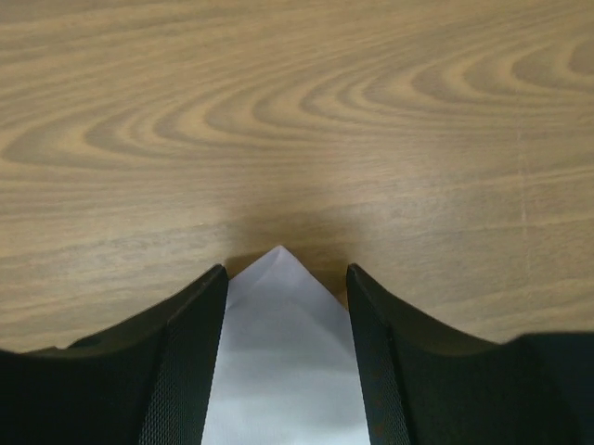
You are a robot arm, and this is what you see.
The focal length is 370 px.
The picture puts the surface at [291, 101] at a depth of 150 mm.
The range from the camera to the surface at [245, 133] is 150 mm.
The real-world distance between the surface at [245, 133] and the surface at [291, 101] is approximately 23 mm.
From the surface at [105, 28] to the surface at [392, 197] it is 137 mm.
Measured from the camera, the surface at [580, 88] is 150 mm away.
